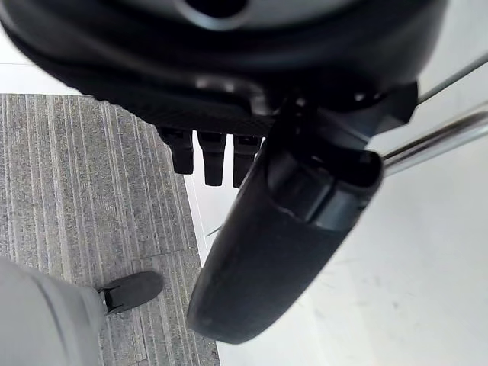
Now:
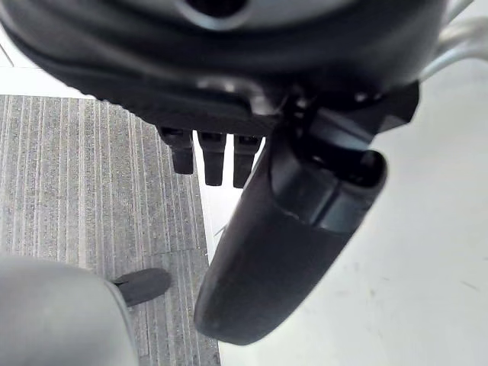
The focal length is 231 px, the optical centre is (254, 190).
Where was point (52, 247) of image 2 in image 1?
[32, 259]
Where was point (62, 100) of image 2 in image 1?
[27, 96]
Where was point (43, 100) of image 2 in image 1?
[5, 97]
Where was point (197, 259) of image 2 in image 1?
[189, 259]
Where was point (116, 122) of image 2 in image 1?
[89, 119]
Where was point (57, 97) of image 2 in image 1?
[21, 94]
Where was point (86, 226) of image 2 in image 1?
[67, 233]
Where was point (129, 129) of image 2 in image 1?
[104, 126]
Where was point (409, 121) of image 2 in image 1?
on the gripper
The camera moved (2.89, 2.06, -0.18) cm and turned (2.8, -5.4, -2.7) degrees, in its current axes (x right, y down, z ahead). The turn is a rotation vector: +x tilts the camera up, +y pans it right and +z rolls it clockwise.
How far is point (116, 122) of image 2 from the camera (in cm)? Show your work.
Same point in image 1: (89, 119)
Lens distortion: small
With the camera's turn undone = (89, 119) rotated by (-2.8, 5.4, 2.7) degrees = (125, 128)
Shift in x = 125 − 116 = 9 px, too small to triangulate
Depth by eye ≈ 68.1 cm
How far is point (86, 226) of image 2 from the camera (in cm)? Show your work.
Same point in image 1: (67, 233)
Lens distortion: small
With the camera's turn undone = (67, 233) rotated by (-2.8, 5.4, 2.7) degrees = (97, 234)
Shift in x = 97 − 86 = 11 px
Pixels from centre = 97 − 254 = -157 px
Depth = (focal length × move right − pixels from centre × move ahead) ÷ shift = (231 × 2.89 − (-157) × (-0.18)) ÷ 11 = (667.59 − 28.26) ÷ 11 = 639.33 ÷ 11 = 58.1 cm
